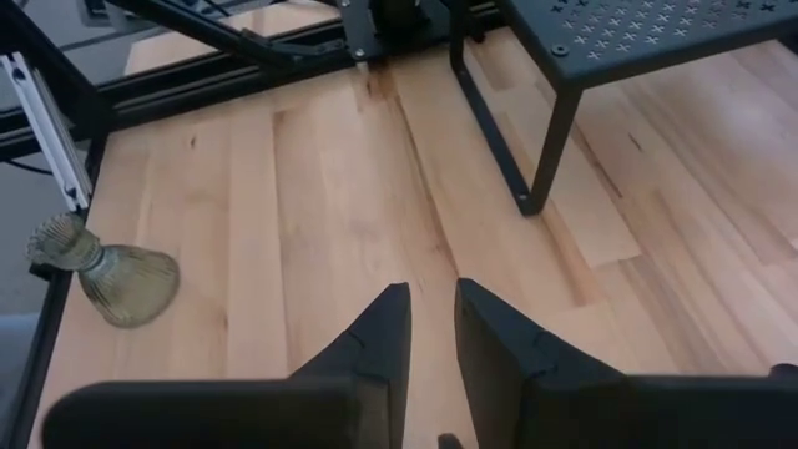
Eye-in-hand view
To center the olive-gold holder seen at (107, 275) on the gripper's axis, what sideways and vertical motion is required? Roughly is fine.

Left 23 centimeters, then down 8 centimeters.

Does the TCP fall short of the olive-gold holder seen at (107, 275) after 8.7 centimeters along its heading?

Yep.

